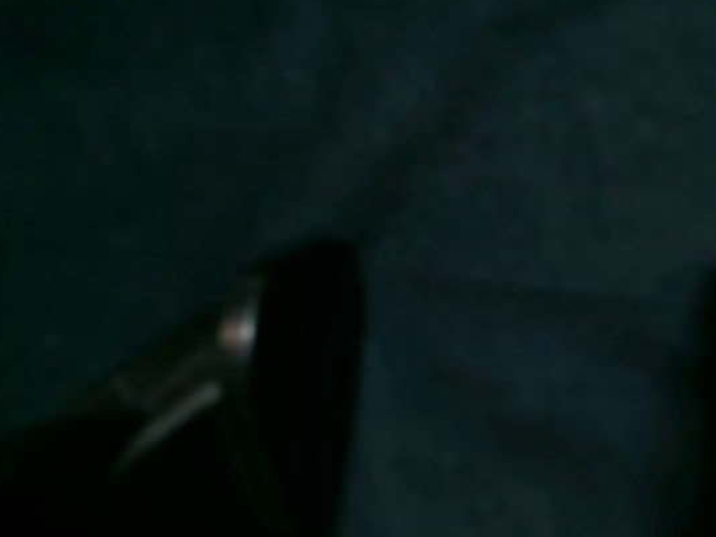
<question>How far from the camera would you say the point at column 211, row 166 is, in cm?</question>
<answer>about 12.1 cm</answer>
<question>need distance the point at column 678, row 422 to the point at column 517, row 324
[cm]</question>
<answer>about 2.8 cm</answer>
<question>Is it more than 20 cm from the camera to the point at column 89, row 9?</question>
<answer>no</answer>
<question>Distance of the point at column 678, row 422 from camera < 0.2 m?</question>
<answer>yes</answer>
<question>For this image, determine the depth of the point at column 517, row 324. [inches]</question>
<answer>about 4.2 in</answer>
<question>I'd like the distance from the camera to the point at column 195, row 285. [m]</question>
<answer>about 0.121 m</answer>
